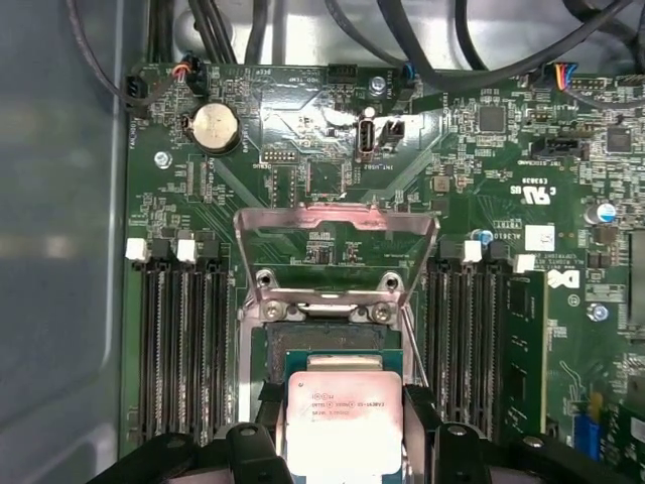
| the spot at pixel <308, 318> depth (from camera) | 17 cm |
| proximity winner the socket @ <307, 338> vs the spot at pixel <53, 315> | the spot at pixel <53, 315> |
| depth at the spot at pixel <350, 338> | 17 cm |
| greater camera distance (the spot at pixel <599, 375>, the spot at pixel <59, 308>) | the spot at pixel <599, 375> |
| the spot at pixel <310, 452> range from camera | 15 cm |
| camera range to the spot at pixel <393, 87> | 18 cm |
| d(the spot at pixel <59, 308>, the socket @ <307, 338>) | 9 cm |
